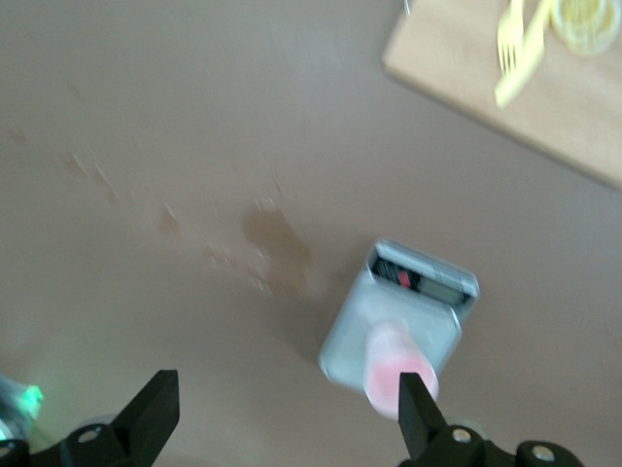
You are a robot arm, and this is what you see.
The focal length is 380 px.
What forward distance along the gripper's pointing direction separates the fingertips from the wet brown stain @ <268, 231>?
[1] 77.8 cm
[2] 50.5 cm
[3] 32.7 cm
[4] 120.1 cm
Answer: [3]
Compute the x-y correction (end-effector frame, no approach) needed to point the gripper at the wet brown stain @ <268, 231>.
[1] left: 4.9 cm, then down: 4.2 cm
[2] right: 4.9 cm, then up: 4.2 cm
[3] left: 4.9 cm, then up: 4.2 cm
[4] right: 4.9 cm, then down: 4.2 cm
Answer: [3]
